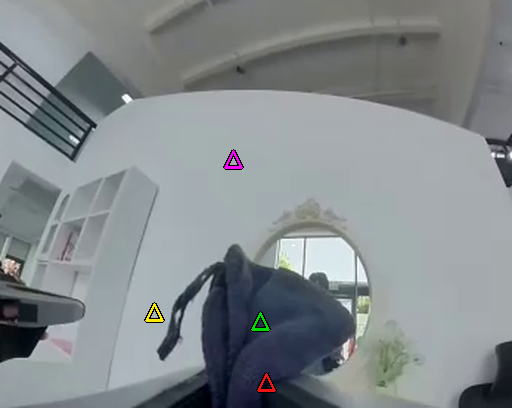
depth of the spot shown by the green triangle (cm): 8.7
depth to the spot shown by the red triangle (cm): 6.9
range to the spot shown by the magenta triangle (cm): 128.8
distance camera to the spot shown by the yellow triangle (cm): 92.4
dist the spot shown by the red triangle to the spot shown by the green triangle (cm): 2.6
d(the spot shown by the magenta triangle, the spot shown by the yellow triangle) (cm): 93.4
